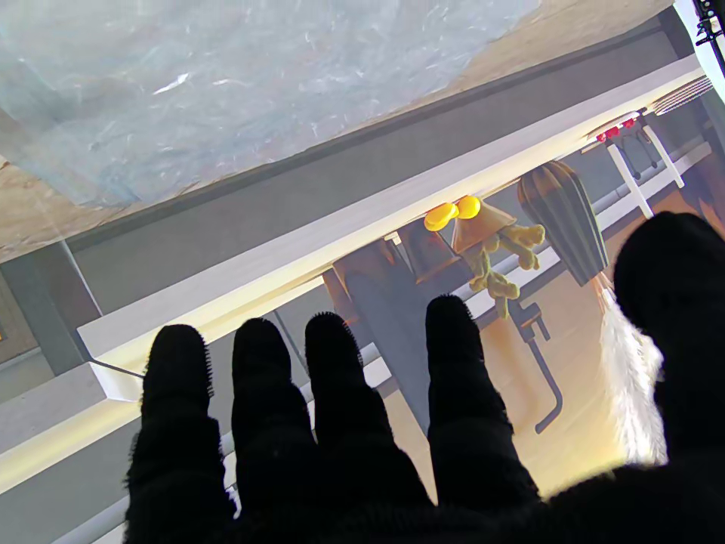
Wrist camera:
- depth to pixel column 617, row 437 (centimeters): 57.6
- closer one (pixel column 475, row 153, pixel column 4, row 204): pixel column 4, row 204
- sensor-to-pixel column 47, row 267 distance (centimeters): 38.7
